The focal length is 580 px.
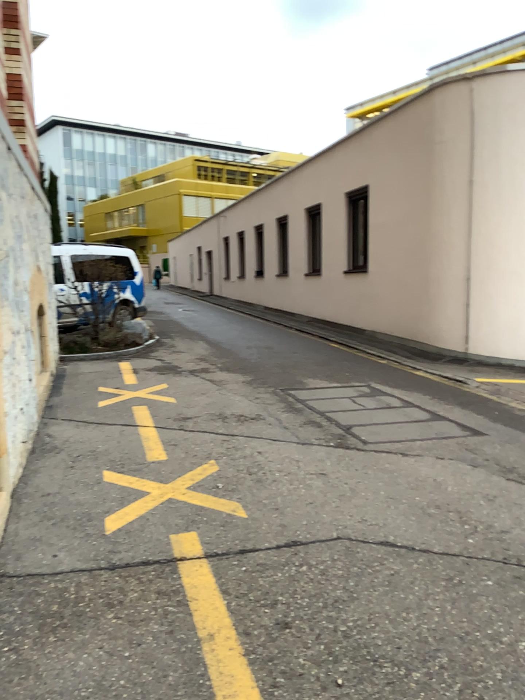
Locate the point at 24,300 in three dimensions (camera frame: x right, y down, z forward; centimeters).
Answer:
(-174, -31, 424)

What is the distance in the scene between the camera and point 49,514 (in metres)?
3.29

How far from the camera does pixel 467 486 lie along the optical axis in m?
3.87

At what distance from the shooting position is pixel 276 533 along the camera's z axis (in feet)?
10.4

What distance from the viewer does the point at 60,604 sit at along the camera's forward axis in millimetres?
2453

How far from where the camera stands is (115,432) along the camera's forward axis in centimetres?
488

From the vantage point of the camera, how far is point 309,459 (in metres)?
4.36

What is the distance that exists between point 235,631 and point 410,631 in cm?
70

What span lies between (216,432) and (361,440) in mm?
1234

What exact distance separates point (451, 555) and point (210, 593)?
125cm

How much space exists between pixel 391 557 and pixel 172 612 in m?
1.13

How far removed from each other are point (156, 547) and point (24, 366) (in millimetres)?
1844

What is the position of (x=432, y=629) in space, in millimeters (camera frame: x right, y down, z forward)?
(690, 1158, 2332)

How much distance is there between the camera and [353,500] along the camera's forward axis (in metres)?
3.62

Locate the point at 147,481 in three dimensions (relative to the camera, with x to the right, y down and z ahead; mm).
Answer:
(-752, 919, 3816)

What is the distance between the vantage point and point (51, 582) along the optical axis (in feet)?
8.56

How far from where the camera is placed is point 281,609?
2.45 metres
